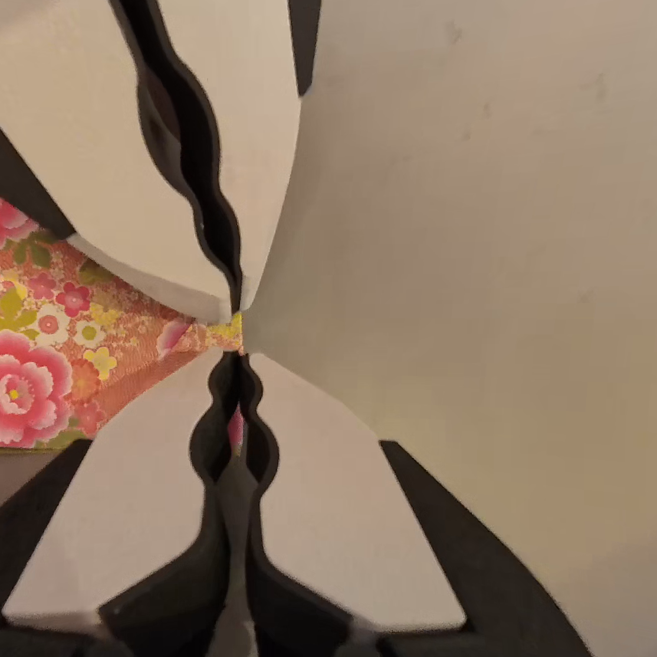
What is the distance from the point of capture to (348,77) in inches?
6.86

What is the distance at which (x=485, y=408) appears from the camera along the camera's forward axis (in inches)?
6.60

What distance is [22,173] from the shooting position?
80 millimetres

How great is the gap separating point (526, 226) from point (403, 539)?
14.0 cm

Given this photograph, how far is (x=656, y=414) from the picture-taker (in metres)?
0.19

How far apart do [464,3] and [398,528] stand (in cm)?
18.6

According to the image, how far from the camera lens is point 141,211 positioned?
0.321ft

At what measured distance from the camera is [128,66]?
85mm

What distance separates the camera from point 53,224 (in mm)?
87

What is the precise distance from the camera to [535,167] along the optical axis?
19.1 cm

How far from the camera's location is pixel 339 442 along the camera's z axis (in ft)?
0.31

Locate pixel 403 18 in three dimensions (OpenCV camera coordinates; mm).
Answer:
(21, -101, 185)

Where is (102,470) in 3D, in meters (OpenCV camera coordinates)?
(-0.041, 0.026, 0.077)

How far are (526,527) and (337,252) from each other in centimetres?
11.0

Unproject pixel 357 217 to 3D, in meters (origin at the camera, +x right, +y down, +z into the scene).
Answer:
(0.007, -0.034, 0.166)
